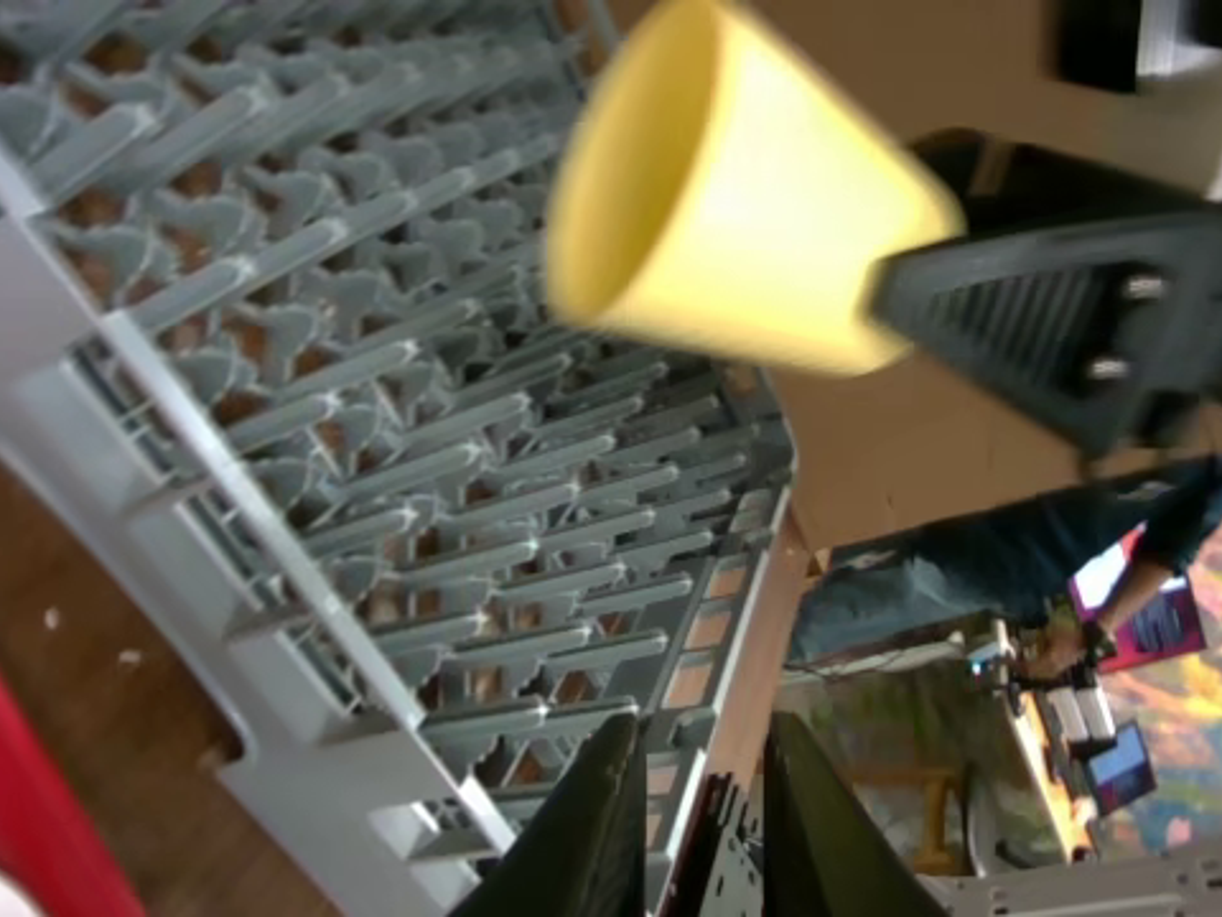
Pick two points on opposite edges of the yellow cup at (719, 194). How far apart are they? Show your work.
Physical size ≈ 7.5 cm
Opposite edges: (580, 129), (877, 268)
Size in the image = √((877 − 580)² + (268 − 129)²) = 328 px
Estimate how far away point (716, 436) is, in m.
0.689
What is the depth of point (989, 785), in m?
2.541
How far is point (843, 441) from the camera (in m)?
0.900
